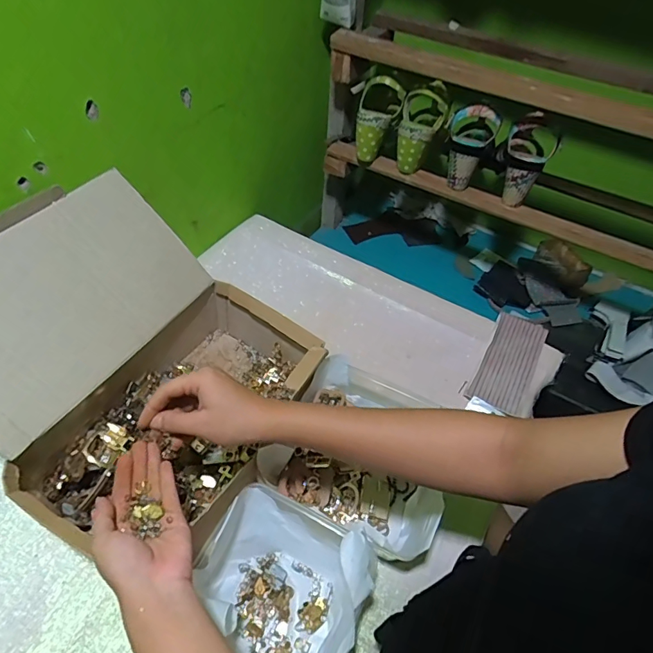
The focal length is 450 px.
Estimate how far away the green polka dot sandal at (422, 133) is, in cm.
80.3
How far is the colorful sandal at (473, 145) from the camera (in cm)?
78.1
